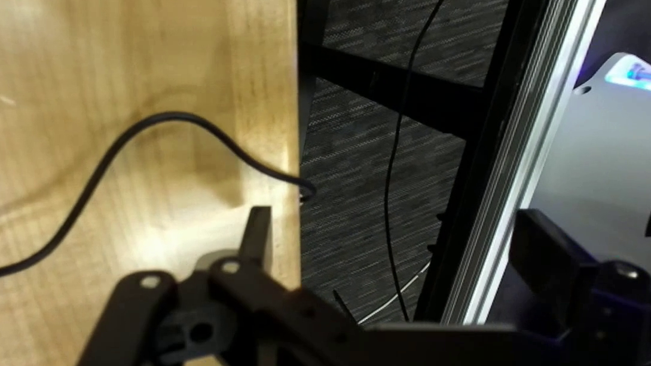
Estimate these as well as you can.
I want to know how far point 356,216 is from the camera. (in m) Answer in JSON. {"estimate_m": 1.48}
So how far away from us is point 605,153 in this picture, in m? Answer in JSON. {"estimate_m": 0.34}
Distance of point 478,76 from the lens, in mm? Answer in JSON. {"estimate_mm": 1388}
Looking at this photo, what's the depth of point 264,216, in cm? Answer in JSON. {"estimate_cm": 14}
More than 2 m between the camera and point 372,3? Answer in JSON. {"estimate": false}
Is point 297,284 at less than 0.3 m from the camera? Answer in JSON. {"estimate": true}
